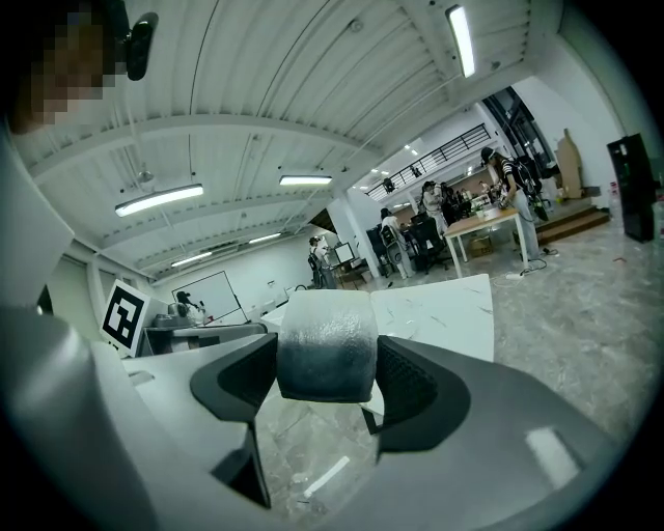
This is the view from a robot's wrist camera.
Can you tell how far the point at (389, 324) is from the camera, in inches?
Approx. 23.9 in.
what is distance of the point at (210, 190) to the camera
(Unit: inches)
Approx. 84.1 in.
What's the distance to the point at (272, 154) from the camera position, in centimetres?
Approx. 208.6 cm.
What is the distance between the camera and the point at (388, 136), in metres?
Approx. 2.643 m.
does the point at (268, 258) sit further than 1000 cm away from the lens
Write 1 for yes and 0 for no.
0
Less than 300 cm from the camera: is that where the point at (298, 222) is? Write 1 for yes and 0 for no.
0
